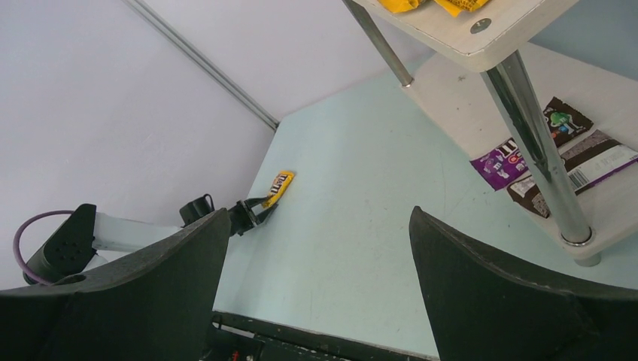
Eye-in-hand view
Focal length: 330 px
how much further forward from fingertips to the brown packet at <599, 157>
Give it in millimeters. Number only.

161

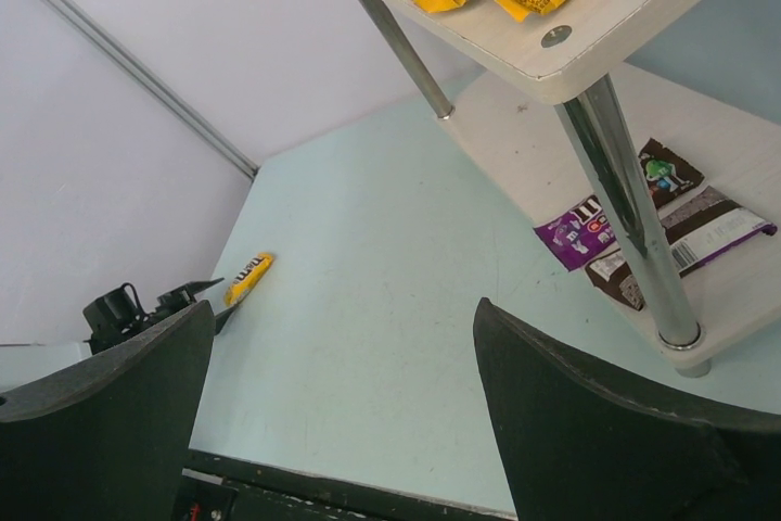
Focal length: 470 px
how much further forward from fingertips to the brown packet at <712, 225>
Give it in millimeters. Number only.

170

